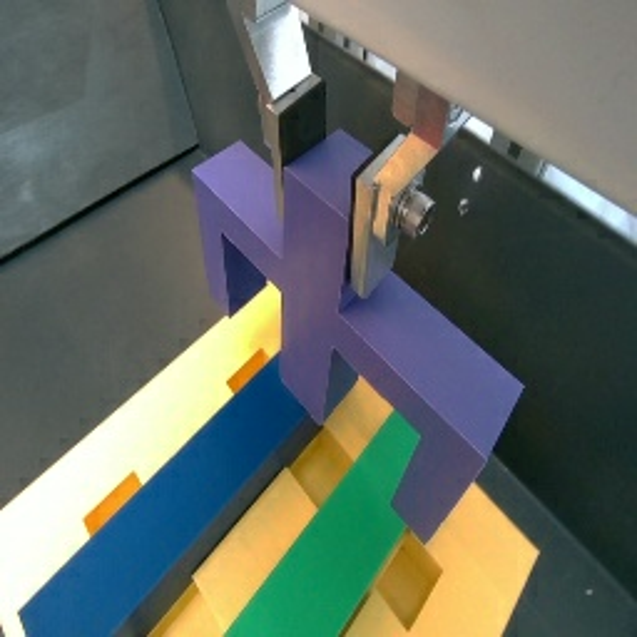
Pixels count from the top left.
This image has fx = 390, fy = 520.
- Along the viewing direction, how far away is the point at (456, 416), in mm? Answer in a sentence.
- From the viewpoint of this photo, the point at (456, 416) is 129 millimetres away.
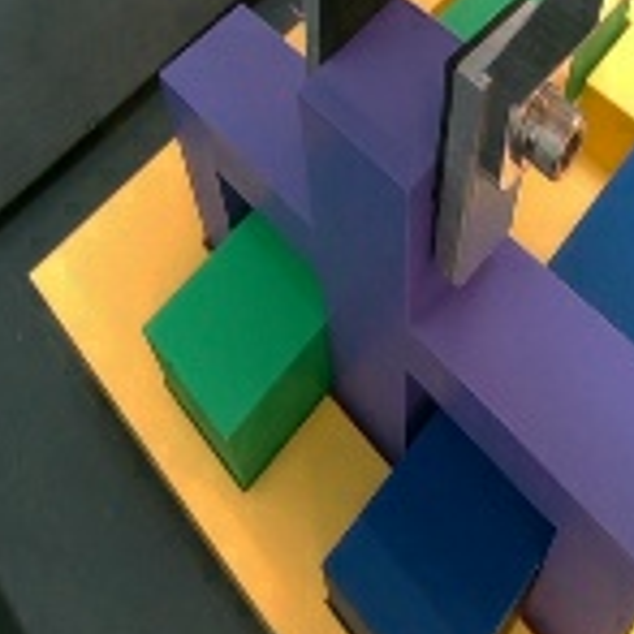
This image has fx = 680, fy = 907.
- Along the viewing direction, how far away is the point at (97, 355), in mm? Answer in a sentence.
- From the viewpoint of this photo, the point at (97, 355) is 220 millimetres away.
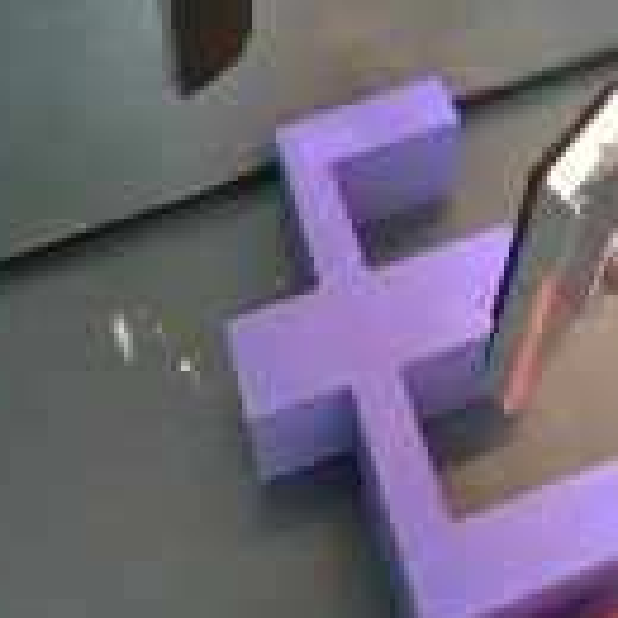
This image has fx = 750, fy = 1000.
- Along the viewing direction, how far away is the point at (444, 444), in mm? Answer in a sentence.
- From the viewpoint of this photo, the point at (444, 444) is 253 millimetres away.
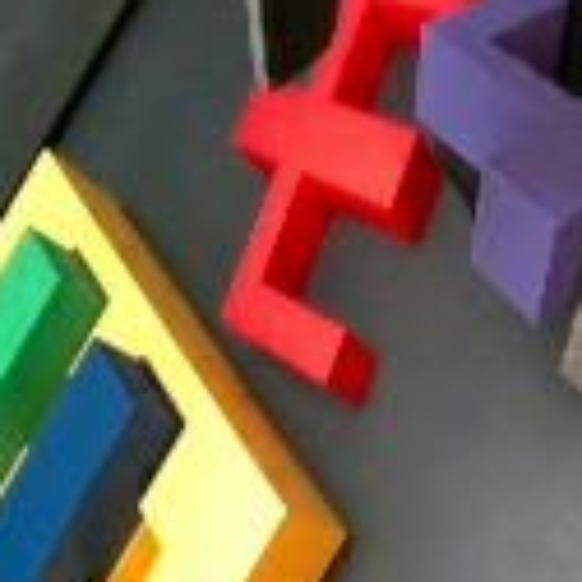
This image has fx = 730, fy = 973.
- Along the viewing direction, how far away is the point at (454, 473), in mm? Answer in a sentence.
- From the viewpoint of this photo, the point at (454, 473) is 299 millimetres away.
